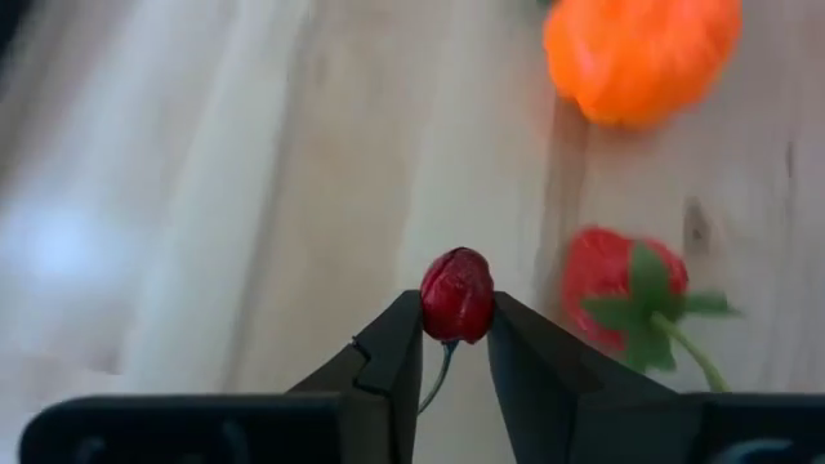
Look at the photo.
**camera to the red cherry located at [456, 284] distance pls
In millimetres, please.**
95 mm

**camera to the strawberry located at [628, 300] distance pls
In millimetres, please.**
102 mm

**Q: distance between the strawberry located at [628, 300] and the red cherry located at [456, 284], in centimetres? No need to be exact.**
4 cm

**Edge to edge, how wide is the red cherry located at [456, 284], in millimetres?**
16 mm

